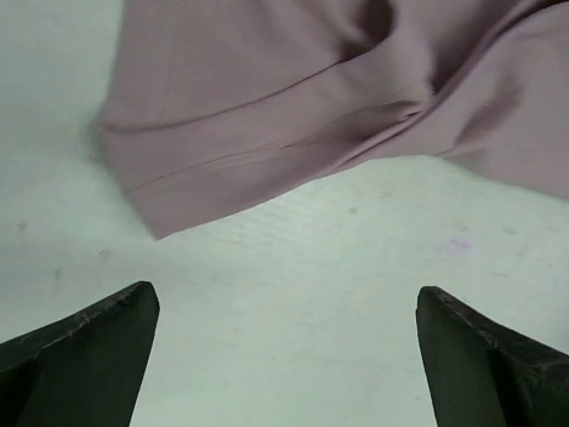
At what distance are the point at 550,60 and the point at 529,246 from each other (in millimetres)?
122

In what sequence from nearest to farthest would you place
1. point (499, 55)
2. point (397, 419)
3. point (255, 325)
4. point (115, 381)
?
point (115, 381), point (499, 55), point (255, 325), point (397, 419)

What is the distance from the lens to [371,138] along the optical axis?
212 millimetres

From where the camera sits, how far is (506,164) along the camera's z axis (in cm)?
27.1

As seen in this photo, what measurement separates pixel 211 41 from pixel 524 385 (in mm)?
168

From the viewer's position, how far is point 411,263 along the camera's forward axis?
281mm

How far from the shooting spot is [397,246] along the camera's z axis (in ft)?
0.894

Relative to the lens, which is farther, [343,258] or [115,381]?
[343,258]

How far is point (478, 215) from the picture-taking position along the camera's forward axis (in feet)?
0.930

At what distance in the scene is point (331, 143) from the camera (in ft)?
0.732

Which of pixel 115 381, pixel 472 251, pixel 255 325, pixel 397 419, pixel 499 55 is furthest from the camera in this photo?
pixel 397 419

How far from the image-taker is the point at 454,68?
0.234 m

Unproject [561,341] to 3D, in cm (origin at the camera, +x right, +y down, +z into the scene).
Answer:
(22.7, 10.5, 37.4)

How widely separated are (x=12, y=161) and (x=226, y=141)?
84mm

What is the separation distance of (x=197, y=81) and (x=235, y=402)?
187 millimetres

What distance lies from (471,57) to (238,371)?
0.673 feet

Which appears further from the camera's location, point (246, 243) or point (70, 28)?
point (246, 243)

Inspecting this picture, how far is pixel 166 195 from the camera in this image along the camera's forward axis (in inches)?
8.41

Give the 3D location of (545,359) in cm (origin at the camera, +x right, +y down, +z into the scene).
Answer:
(4.8, 2.7, 8.4)

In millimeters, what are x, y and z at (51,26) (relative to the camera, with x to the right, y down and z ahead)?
(-82, -66, 174)

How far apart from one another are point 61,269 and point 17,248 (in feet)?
0.065

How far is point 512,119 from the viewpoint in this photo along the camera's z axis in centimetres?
25.6
